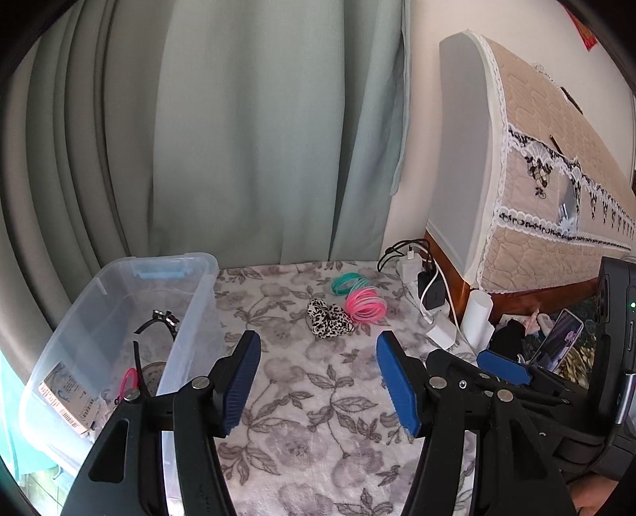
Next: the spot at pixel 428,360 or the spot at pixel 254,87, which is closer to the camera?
It's the spot at pixel 428,360.

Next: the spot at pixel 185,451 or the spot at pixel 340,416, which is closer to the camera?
It's the spot at pixel 185,451.

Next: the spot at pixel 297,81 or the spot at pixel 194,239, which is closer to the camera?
It's the spot at pixel 297,81.

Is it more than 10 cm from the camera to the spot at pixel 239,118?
yes

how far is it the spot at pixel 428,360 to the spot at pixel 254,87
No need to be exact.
My estimate is 43 cm.

